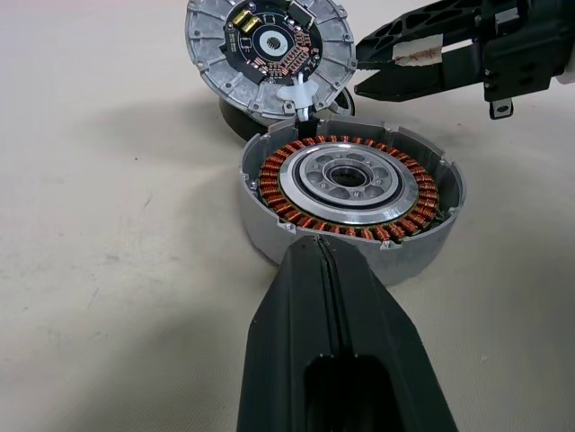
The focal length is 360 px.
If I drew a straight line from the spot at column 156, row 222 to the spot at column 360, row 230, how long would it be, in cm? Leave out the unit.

9.6

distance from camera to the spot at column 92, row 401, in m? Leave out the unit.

0.113

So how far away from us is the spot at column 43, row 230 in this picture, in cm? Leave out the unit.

16.6

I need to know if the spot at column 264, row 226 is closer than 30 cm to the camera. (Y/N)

Y

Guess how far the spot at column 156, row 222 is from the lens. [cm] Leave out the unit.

16.7

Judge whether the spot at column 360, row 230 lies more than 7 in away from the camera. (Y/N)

N

